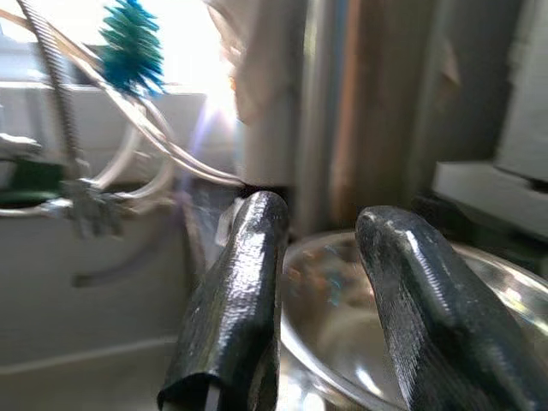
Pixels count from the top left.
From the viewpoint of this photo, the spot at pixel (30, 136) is 39.3 cm away.
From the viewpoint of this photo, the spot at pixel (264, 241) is 7.1 cm away.
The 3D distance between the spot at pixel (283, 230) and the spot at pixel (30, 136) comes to 42.5 cm.
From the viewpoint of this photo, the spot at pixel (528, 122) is 41.1 cm away.
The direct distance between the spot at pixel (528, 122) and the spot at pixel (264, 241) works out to 46.7 cm.
